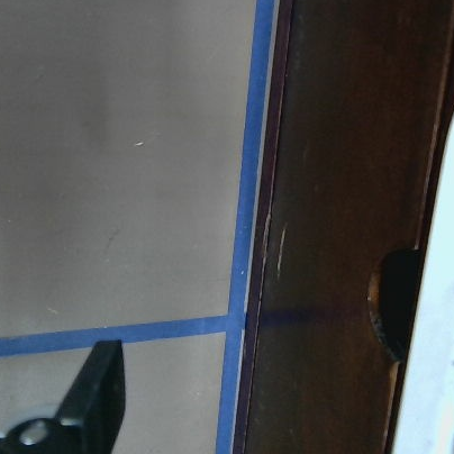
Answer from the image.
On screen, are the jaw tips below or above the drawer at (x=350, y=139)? Below
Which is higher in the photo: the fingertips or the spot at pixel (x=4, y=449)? The fingertips
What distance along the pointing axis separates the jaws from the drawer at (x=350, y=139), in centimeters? About 6.9 centimeters
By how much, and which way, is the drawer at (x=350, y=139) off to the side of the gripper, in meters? Right: 0.034 meters
